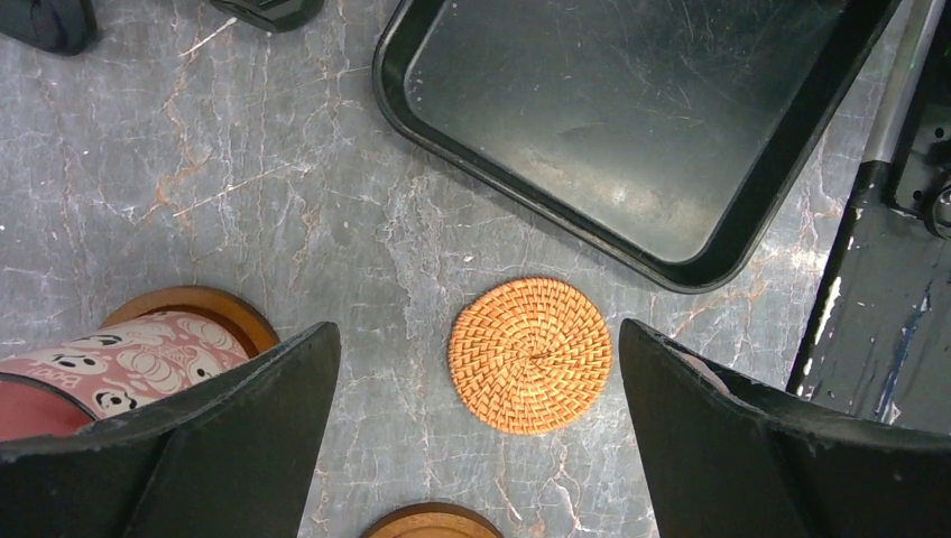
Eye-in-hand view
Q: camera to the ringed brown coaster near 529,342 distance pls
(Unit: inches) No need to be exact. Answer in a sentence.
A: The ringed brown coaster near 529,342 is at a depth of 12 inches.
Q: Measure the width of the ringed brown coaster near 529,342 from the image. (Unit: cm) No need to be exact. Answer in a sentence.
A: A gripper closing on the ringed brown coaster near 529,342 needs an opening of about 10 centimetres.
